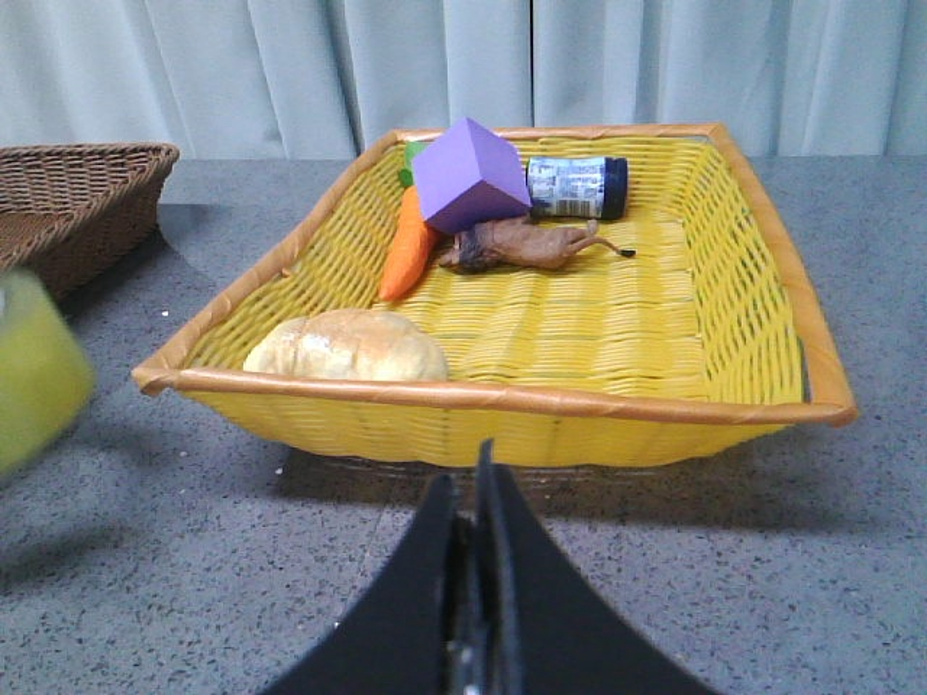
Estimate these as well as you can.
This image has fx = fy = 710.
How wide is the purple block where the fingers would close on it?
Close to 7.9 cm.
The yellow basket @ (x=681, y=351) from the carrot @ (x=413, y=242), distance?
20.0 cm or so.
